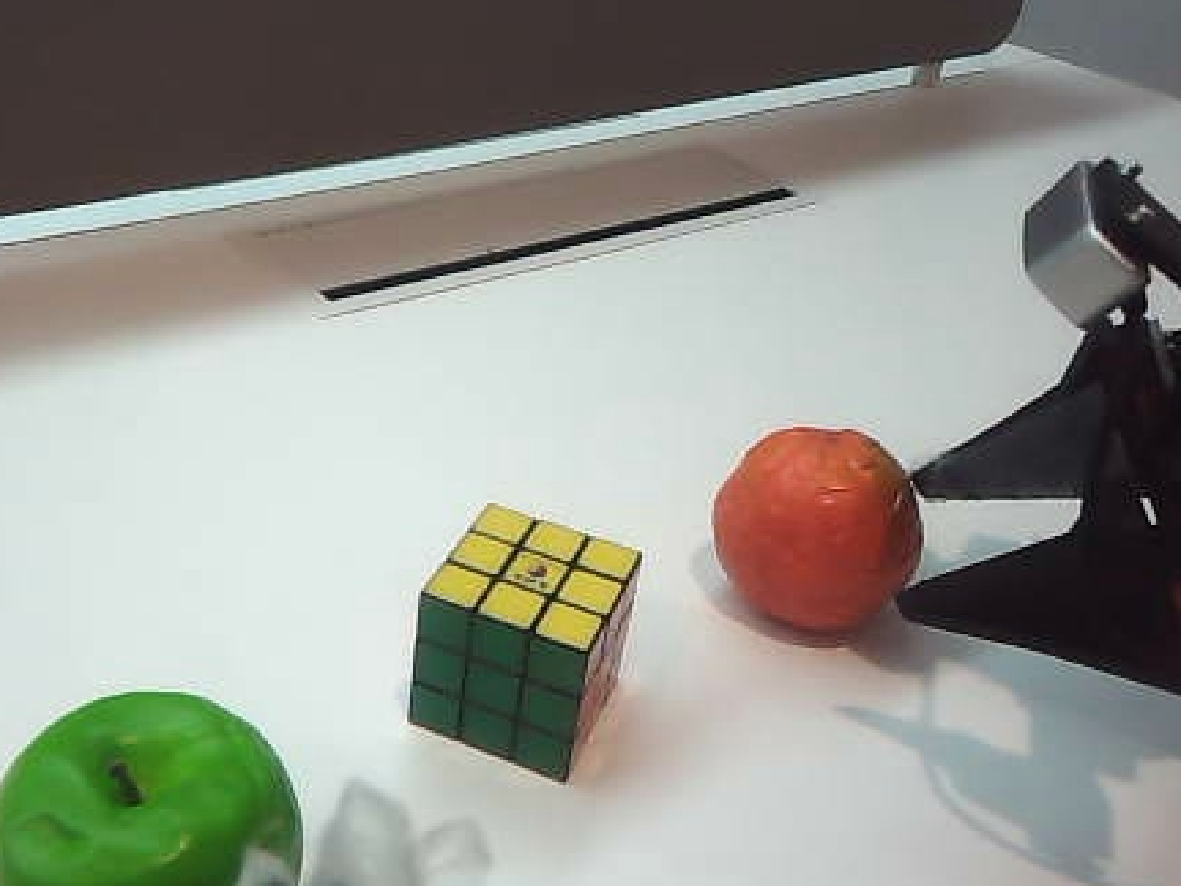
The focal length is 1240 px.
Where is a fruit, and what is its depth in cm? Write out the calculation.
Position in the image: (816, 512)
Edge pixels: (714, 529), (919, 529)
Span in the image = 919 - 714 = 205 px
True span: about 7.2 cm
Depth = focal length * true span / span in the image = 1240 * 7.2 / 205 = 43.6 cm
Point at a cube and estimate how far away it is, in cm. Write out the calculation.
Position in the image: (523, 613)
Edge pixels: (477, 747), (559, 527)
Span in the image = sqrt((559 - 477)^2 + (747 - 527)^2) = 235 px
True span: about 7.8 cm
Depth = focal length * true span / span in the image = 1240 * 7.8 / 235 = 41.2 cm
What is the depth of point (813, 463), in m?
0.453
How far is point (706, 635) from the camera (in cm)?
46.8
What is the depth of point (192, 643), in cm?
44.5
